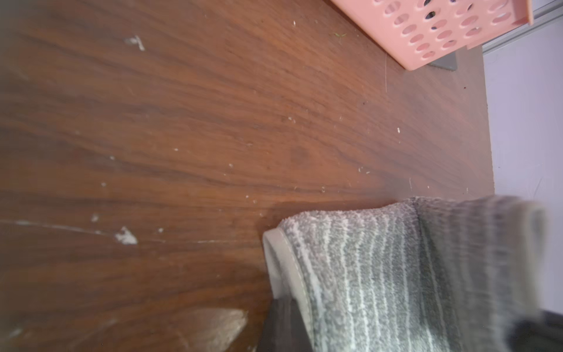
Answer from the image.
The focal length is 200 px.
Give the depth of pixel column 411, row 194 relative to the camera. Use inches. No need to be exact. Answer in JSON.
=> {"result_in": 8}
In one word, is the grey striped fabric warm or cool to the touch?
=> Unknown
Can you tell how far pixel column 118, row 20 is from the camera, in inches? No need to be exact. Answer in JSON.
=> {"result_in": 3}
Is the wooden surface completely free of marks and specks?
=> No, it isn't.
Which of the cloth @ column 381, row 274 and pixel column 140, row 279 is at the front, depth-wise? Answer in JSON.
=> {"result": "pixel column 140, row 279"}
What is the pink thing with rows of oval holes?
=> A plastic basket.
Where along the depth axis is pixel column 270, row 265, counting from the camera, in inches? No need to be exact. Answer in JSON.
=> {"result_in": 4}
